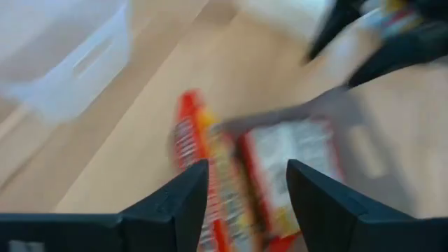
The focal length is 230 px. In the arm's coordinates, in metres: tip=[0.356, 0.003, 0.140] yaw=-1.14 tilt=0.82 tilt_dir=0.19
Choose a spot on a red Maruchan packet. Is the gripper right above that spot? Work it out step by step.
Red Maruchan packet: at (297, 140)
Spot straight below the gripper: (201, 204)
Gap right in the picture ≈ 0.099 m
Gap up in the picture ≈ 0.068 m
Picture right, in the arm's axes = (cos(yaw), sin(yaw)) = (cos(-1.14), sin(-1.14)) = (0.418, -0.909)
Picture up, in the arm's axes = (-sin(yaw), cos(yaw)) = (0.909, 0.418)
Move = gap right × picture right + gap up × picture up = 0.099 × (0.418, -0.909) + 0.068 × (0.909, 0.418) = (0.103, -0.062) m
Target = tip + move = (0.356, 0.003) + (0.103, -0.062) = (0.459, -0.059) m
Distance to move = √(0.103² + (-0.062)²) = 0.120 m
Lined up (within 0.02 m)? 0.120 ≥ 0.02, so no
